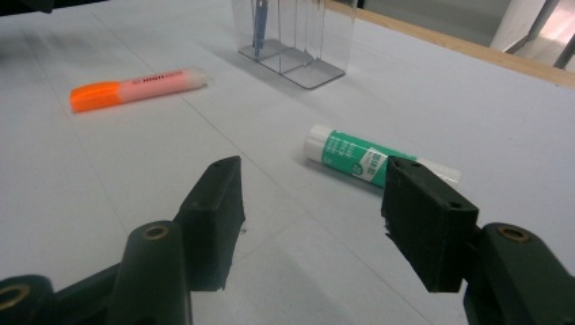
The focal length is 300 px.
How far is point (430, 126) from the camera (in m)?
0.25
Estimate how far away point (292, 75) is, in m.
0.30
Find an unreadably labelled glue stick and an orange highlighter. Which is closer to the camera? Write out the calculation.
Unreadably labelled glue stick: at (351, 155), depth ≈ 19.0 cm
Orange highlighter: at (101, 95), depth ≈ 26.1 cm
Compare the depths: 19.0 < 26.1
Closer to the camera: unreadably labelled glue stick
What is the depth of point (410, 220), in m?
0.09
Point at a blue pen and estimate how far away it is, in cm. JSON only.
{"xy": [261, 19], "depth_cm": 29.1}
